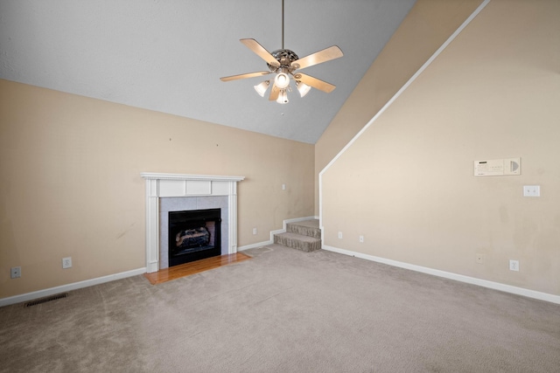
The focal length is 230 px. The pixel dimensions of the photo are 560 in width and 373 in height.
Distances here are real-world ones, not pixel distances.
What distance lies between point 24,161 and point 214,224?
105 inches

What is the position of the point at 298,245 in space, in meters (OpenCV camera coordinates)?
(0.40, 1.25, 4.73)

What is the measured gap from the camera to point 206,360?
1729 millimetres

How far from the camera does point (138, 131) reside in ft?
11.2

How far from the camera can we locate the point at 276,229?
5.35 m

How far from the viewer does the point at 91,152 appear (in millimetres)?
3049

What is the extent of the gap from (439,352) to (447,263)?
1.86 meters

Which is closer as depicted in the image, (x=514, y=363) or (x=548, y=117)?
(x=514, y=363)

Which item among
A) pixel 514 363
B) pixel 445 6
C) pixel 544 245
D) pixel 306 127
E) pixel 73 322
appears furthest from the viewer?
pixel 306 127

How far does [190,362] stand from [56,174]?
282cm

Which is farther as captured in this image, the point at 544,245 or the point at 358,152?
the point at 358,152

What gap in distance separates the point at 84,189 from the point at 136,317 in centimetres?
187

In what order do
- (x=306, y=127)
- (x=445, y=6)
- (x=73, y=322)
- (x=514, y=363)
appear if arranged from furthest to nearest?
(x=306, y=127) > (x=445, y=6) > (x=73, y=322) > (x=514, y=363)

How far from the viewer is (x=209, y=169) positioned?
167 inches

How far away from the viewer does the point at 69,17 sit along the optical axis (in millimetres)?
2293

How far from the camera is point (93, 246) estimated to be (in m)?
3.06

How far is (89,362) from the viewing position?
1715 mm

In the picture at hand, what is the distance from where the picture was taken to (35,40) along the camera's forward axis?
2363 millimetres

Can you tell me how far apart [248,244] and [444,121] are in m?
4.06

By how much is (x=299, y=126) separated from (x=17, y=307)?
5.28 metres

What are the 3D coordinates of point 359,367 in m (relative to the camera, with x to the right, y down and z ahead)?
(0.58, 1.33, 1.65)

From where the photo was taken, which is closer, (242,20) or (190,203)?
(242,20)

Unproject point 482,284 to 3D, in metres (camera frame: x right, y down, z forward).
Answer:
(2.67, 1.29, 2.97)
